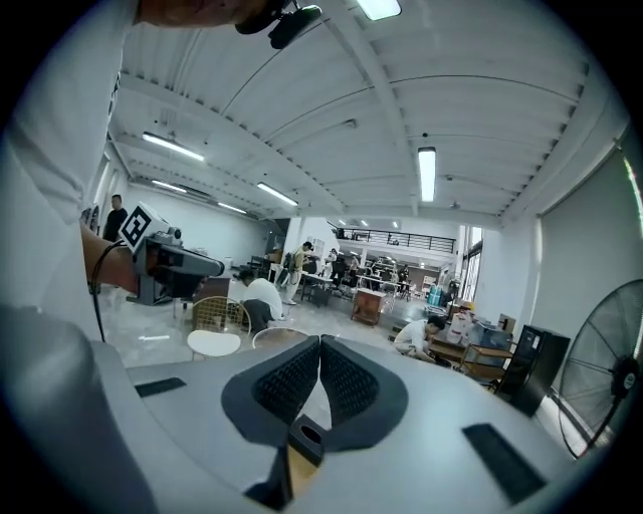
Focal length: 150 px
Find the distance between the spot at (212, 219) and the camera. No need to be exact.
4.9 m.

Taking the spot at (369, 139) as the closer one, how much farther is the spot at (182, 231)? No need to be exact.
2.7 m.

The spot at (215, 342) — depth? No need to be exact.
0.9 m.

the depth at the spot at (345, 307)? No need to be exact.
4.1 m.

